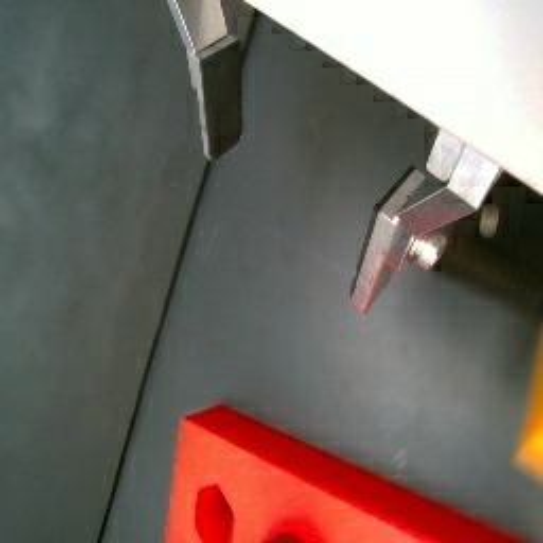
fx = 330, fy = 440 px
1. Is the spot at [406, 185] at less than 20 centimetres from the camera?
Yes.
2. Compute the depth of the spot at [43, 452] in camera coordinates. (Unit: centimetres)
Roughly 32.0 centimetres.
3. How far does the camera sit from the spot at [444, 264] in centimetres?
Roughly 18.6 centimetres.
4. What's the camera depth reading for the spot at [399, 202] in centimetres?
Roughly 10.5 centimetres.
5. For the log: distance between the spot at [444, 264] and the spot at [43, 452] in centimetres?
Roughly 37.0 centimetres.
